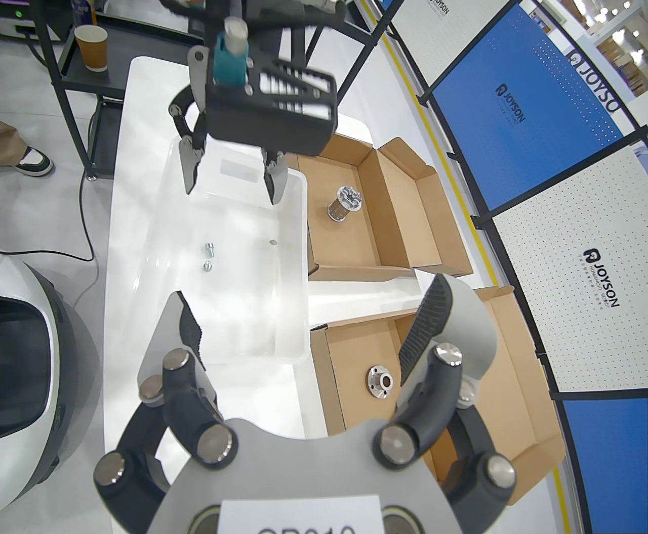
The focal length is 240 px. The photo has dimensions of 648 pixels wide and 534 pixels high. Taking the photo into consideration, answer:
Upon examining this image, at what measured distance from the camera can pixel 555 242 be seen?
173.9 cm

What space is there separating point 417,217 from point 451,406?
64.1 centimetres

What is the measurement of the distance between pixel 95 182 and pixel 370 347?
130.7 centimetres

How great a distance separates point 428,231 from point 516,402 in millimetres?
416

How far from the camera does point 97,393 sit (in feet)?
2.65

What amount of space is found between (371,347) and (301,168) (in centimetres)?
38.9

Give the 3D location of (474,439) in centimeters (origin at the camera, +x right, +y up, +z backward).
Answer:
(4.5, -5.1, -6.7)

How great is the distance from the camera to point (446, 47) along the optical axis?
2.23m

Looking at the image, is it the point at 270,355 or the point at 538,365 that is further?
the point at 538,365

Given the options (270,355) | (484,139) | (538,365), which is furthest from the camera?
(484,139)

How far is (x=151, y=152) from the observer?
15.25 inches

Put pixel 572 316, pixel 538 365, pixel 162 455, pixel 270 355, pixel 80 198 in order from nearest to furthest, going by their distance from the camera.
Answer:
pixel 162 455
pixel 270 355
pixel 538 365
pixel 80 198
pixel 572 316

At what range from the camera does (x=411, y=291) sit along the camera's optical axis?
1.855ft

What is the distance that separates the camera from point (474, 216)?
7.154 ft

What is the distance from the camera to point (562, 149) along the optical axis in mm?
1692

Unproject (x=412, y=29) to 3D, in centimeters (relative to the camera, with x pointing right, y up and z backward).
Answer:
(105.1, 260.4, -250.4)

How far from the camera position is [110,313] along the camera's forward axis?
294 millimetres

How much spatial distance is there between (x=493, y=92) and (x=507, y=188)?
881mm

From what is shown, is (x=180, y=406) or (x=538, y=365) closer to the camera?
(x=180, y=406)

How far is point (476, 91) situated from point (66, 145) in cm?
300.6

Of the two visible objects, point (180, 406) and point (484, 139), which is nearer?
point (180, 406)

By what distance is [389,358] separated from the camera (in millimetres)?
457

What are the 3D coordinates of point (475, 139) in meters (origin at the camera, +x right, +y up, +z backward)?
(1.454, 1.148, -2.159)
